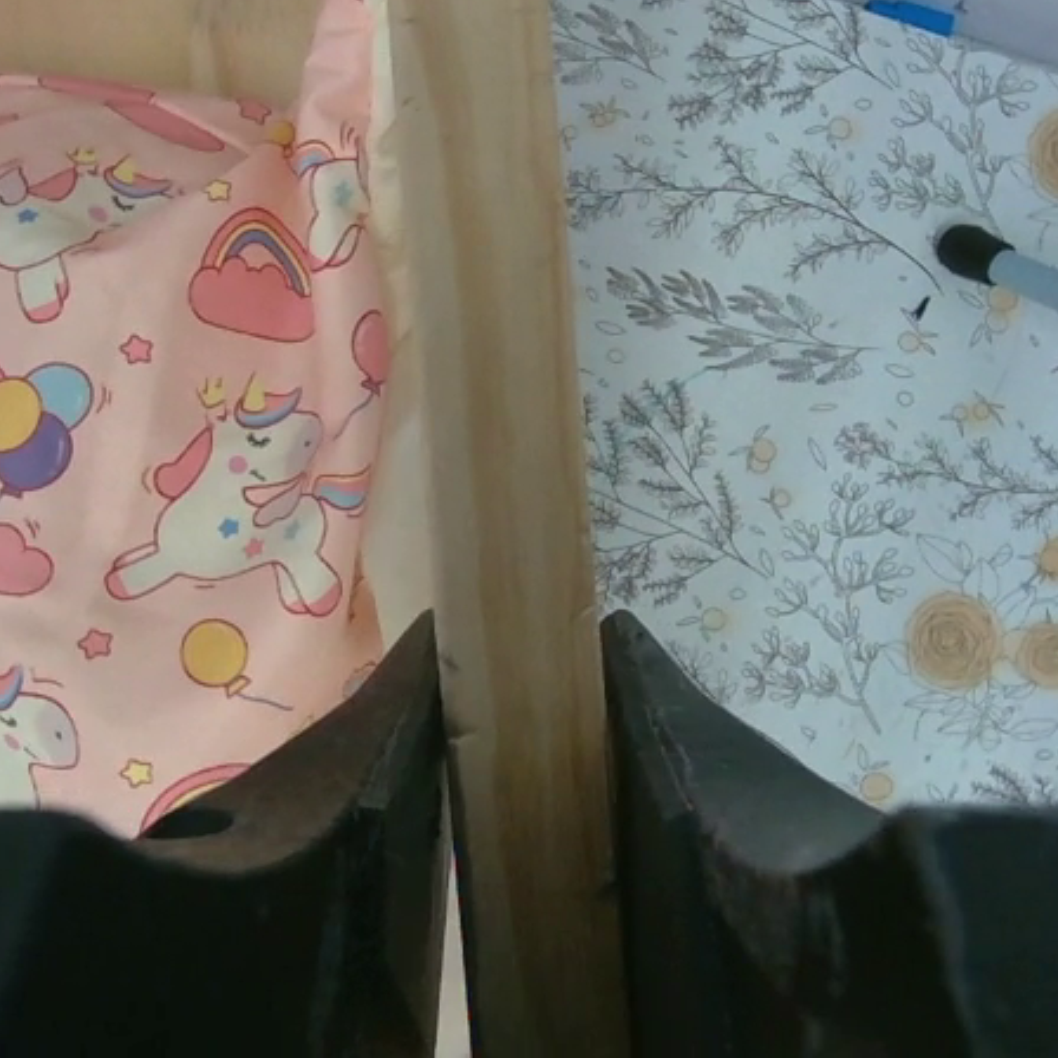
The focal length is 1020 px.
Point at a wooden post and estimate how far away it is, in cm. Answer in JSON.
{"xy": [475, 253], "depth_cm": 11.1}
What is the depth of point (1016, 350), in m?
0.41
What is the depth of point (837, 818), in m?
0.07
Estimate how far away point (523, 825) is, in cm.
10.9
